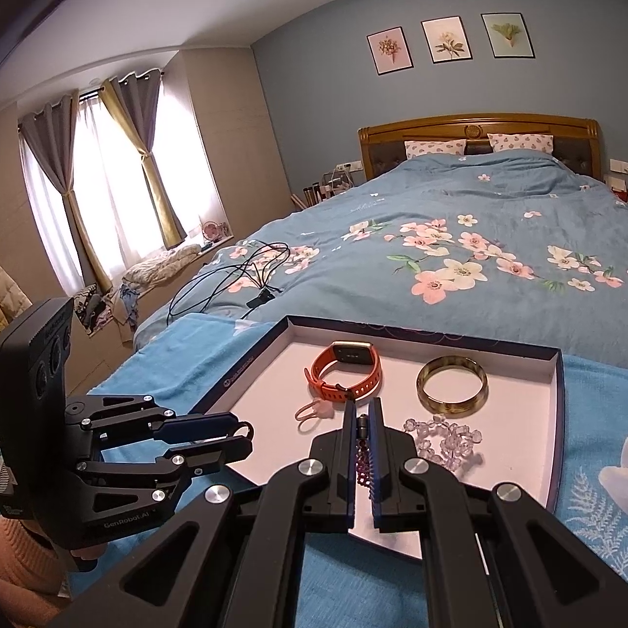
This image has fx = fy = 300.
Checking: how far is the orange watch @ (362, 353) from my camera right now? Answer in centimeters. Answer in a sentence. From where the picture was taken, the orange watch @ (362, 353) is about 28.6 centimeters away.
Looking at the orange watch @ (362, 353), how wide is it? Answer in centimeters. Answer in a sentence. Measured across, the orange watch @ (362, 353) comes to 6.7 centimeters.
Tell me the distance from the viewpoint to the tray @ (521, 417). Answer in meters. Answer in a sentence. Relative to the camera, the tray @ (521, 417) sits at a depth of 0.206 meters.
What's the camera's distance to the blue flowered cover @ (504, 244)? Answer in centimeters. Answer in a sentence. The blue flowered cover @ (504, 244) lies at roughly 67.0 centimeters from the camera.
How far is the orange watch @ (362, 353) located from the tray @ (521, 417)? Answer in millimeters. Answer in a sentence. The orange watch @ (362, 353) and the tray @ (521, 417) are 157 millimeters apart.
